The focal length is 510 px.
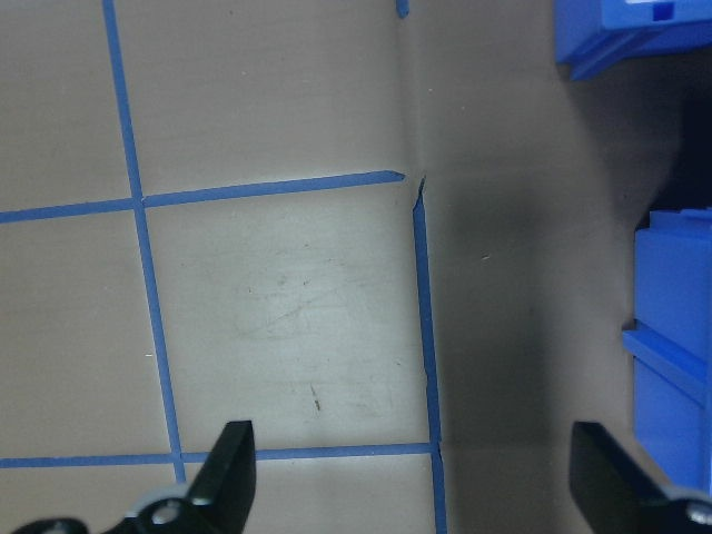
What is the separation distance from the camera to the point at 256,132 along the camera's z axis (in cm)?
42.7

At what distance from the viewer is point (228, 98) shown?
42.5cm

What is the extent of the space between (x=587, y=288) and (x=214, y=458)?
0.369 meters

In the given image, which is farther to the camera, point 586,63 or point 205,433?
point 205,433

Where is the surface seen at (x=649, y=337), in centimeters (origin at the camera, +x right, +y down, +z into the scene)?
(21.7, 5.3, 38.7)

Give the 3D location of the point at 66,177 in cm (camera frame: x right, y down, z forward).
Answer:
(-25.8, -7.9, 45.0)

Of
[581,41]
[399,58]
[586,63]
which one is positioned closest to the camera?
[581,41]

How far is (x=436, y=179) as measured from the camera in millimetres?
416

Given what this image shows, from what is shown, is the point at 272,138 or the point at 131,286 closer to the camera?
the point at 272,138

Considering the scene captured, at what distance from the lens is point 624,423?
43.1 cm

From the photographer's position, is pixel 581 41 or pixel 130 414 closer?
pixel 581 41

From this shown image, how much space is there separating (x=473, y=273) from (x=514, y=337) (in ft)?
0.212

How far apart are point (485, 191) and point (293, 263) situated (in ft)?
0.558

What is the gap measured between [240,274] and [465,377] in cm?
21.3

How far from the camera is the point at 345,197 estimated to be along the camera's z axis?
0.427 metres

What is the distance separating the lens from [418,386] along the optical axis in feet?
1.459

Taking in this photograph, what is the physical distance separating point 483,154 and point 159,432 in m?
0.381

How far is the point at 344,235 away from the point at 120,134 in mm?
210

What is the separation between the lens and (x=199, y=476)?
0.114 metres

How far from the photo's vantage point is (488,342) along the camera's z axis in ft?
1.418

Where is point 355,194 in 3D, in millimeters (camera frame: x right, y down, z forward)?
(-4, -61, 425)

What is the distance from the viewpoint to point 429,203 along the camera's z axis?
1.377ft

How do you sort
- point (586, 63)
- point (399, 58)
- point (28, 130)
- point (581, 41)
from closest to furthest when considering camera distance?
1. point (581, 41)
2. point (586, 63)
3. point (399, 58)
4. point (28, 130)
